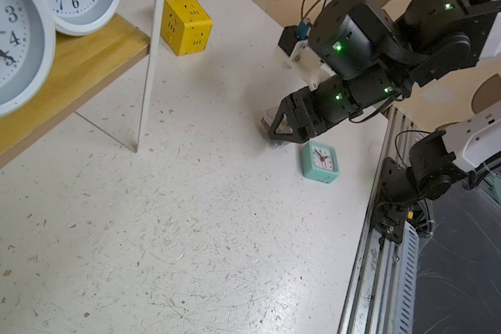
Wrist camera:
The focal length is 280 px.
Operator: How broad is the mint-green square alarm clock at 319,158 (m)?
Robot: About 0.071 meters.
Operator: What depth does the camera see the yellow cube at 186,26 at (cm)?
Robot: About 43.9 centimeters.
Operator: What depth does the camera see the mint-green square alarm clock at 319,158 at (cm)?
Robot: About 49.0 centimeters.
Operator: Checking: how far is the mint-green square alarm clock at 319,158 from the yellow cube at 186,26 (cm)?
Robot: About 29.5 centimeters.
